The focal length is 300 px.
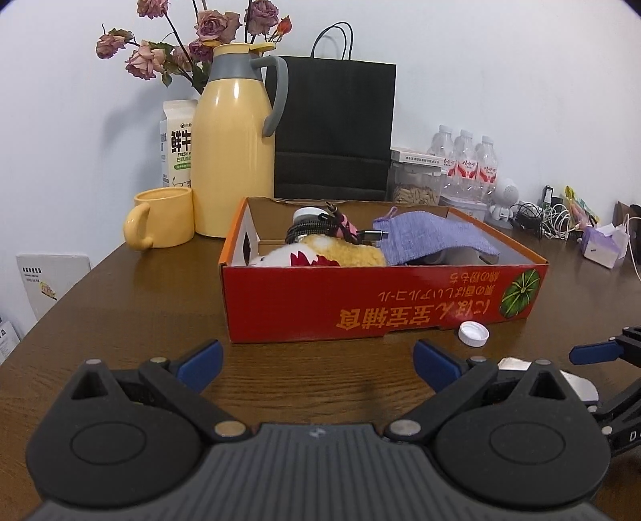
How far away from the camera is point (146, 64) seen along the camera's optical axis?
0.35 m

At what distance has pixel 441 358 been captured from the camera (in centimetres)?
11.1

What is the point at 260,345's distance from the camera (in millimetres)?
237

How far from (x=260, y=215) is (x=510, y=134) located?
2.356ft

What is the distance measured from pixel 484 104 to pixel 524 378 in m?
0.80

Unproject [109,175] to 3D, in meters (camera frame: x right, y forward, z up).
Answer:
(-0.560, 0.629, 0.246)

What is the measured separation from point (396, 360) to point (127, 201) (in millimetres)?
759

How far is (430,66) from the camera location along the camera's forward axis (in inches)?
22.46

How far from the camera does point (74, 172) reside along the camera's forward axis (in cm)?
60.7

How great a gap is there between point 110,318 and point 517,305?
16.70 inches

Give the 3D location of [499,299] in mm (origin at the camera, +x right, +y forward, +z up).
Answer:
(181, 260, -31)

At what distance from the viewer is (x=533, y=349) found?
0.776 feet

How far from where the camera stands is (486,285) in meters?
0.25

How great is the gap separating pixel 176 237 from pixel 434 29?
745 mm

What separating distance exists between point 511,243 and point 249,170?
378mm

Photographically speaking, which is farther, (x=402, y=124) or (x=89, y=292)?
(x=402, y=124)

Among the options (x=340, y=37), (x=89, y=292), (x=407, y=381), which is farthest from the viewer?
(x=340, y=37)

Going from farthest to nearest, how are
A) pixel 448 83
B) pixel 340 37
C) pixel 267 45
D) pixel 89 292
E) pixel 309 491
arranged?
pixel 448 83 → pixel 340 37 → pixel 267 45 → pixel 89 292 → pixel 309 491

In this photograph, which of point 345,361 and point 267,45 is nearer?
point 345,361

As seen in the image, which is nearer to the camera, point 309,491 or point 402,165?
point 309,491

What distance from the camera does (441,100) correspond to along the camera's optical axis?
60.9 cm

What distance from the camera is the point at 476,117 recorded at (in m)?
0.62

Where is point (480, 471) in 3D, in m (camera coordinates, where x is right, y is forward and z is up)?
(0.031, 0.041, -0.039)
